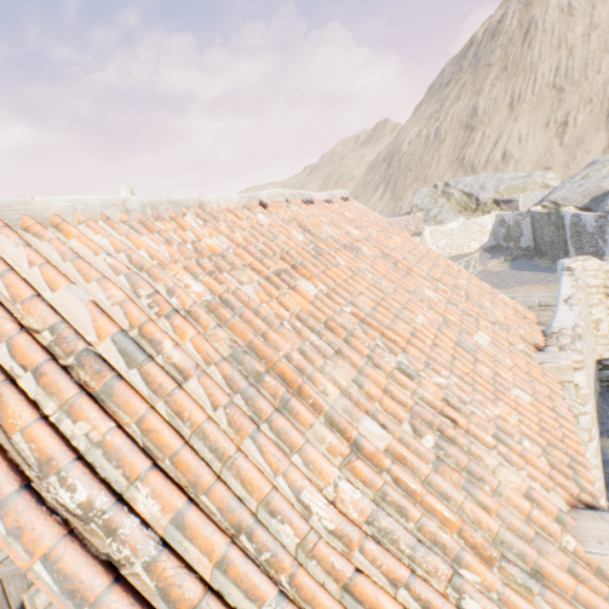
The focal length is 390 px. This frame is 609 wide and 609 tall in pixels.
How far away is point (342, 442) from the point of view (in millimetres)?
2187

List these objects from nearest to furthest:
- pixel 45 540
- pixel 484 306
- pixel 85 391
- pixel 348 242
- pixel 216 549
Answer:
1. pixel 45 540
2. pixel 216 549
3. pixel 85 391
4. pixel 348 242
5. pixel 484 306

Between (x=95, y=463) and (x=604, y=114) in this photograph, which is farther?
(x=604, y=114)

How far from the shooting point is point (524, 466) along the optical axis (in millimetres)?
2983

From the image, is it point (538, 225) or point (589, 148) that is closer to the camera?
point (538, 225)

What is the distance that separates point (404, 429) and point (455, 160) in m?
72.1

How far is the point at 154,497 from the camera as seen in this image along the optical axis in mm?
1480

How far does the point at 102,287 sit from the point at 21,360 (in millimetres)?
677

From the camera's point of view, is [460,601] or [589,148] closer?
[460,601]

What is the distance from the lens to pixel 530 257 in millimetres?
27625

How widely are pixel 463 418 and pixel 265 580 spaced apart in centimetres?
211

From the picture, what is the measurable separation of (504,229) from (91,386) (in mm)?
38278

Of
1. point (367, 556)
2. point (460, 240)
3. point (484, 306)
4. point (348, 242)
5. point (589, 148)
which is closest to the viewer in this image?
point (367, 556)

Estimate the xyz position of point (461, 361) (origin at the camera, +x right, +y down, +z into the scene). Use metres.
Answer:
(1.55, 0.55, 4.02)

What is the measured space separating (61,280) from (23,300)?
0.78 feet

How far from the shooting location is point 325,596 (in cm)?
152

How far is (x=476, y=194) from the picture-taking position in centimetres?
3908

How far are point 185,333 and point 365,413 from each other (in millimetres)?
1213

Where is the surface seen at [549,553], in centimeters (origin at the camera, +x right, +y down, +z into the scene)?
(140, 143, 243)

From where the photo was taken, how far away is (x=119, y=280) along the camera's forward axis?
7.82 feet

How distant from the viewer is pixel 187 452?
1.67 metres

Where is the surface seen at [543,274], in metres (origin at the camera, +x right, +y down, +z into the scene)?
(13.35, -1.79, 22.75)

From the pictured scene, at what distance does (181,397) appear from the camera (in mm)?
1865
